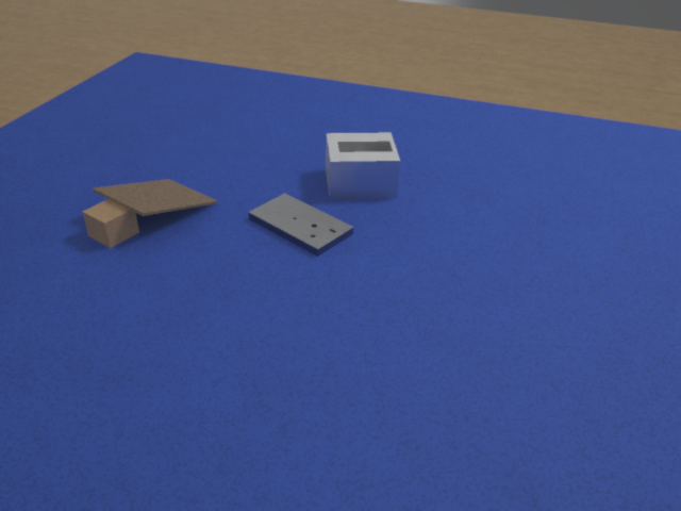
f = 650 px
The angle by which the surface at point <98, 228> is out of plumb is 0°.
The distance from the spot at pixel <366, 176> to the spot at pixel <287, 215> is 12 cm.
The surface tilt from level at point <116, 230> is 90°.
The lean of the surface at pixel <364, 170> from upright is 0°.
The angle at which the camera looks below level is 36°.
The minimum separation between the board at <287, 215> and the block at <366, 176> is 4 cm.
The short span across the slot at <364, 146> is 3 cm.
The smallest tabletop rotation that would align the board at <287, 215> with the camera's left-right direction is 41°.
